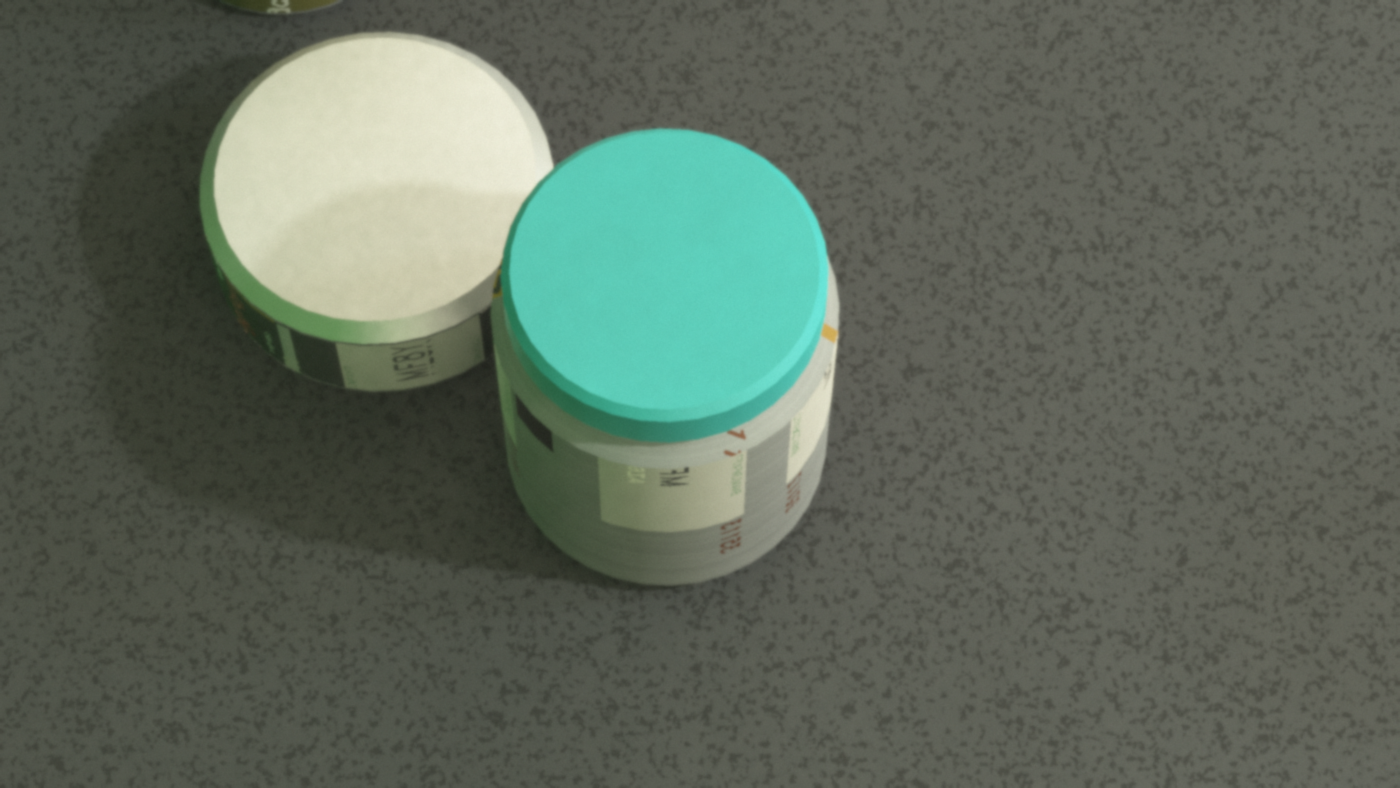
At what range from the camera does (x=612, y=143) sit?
2.326 feet

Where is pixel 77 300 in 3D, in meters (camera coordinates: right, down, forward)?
(-0.154, -0.023, 0.798)

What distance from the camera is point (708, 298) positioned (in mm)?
693

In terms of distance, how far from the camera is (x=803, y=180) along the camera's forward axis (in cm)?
81.4

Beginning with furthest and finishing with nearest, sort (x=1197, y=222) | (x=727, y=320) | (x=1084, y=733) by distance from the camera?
(x=1197, y=222)
(x=1084, y=733)
(x=727, y=320)

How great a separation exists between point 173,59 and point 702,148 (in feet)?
0.60

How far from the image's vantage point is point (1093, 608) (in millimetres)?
766

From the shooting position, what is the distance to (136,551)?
77.1cm

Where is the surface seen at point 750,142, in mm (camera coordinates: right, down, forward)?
(13, -64, 818)

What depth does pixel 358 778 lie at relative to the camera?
74.8 cm

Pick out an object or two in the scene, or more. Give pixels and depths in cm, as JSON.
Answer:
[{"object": "jar", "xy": [665, 355], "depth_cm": 68.8}]

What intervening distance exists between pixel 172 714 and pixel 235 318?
103 millimetres

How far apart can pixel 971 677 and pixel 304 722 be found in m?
0.16

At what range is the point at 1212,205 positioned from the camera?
2.662 feet

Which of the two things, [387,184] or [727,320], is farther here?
[387,184]

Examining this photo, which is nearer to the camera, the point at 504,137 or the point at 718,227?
the point at 718,227

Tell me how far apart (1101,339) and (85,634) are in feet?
0.84

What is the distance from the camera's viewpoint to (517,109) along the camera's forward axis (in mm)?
782
